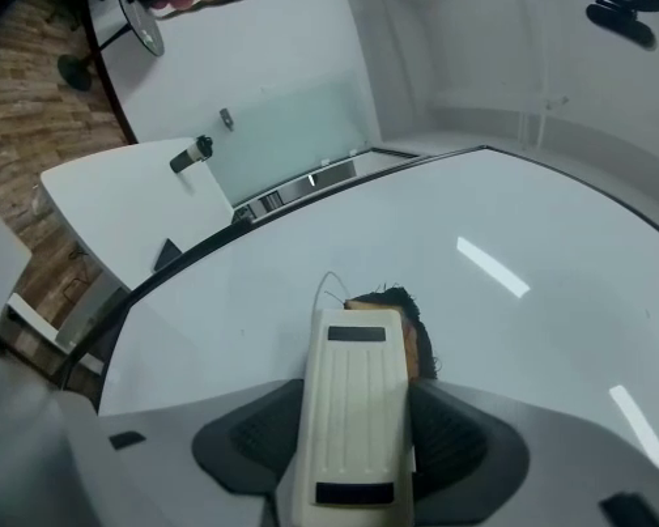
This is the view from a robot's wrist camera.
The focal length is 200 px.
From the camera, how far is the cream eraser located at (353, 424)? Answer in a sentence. It's 0.071 m away.
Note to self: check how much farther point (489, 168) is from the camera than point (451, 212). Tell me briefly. Estimated 0.069 m.
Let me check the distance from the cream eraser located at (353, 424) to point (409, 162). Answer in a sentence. It's about 0.421 m.
